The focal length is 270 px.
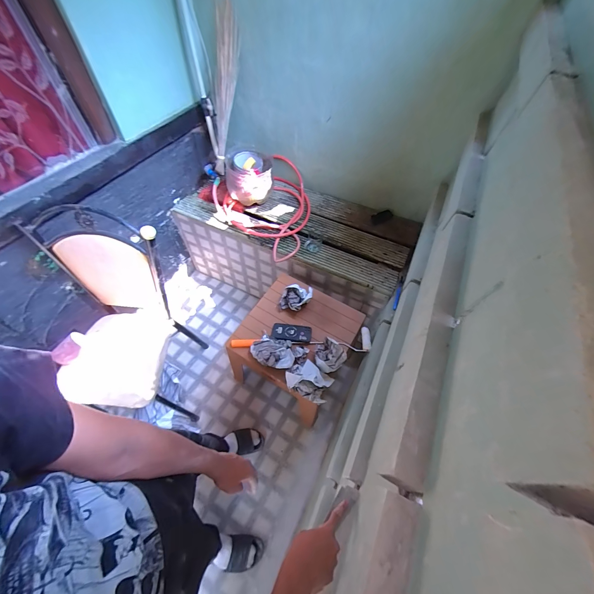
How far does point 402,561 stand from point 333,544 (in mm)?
193

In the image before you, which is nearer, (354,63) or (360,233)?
(354,63)

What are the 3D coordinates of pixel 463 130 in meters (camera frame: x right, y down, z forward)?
(0.649, -0.650, 1.064)

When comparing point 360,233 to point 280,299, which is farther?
point 360,233

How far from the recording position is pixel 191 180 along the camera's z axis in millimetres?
1511

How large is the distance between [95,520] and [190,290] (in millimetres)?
1616

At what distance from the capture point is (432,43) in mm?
939

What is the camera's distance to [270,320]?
4.070 ft

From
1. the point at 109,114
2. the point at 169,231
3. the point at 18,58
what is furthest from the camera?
the point at 169,231

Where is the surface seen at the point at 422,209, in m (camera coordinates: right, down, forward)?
(0.645, -0.448, 1.403)

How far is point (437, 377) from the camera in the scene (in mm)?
444

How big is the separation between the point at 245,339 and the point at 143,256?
0.499 metres

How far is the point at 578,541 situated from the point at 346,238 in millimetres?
1370

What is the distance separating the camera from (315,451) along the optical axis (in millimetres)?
1402

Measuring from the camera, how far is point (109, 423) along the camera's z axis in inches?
14.20

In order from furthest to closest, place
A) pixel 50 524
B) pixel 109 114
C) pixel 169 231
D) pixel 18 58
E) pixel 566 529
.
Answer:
pixel 169 231 > pixel 109 114 > pixel 18 58 > pixel 50 524 > pixel 566 529

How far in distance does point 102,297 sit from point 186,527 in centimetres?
90.1

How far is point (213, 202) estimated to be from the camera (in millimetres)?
1520

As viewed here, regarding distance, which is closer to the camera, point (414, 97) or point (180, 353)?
point (414, 97)

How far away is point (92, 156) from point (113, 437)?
1066 millimetres

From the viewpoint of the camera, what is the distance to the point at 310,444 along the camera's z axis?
1424 millimetres

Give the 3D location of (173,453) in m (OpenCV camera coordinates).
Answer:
(-0.208, 0.262, 0.459)

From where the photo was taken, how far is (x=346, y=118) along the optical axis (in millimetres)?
1247
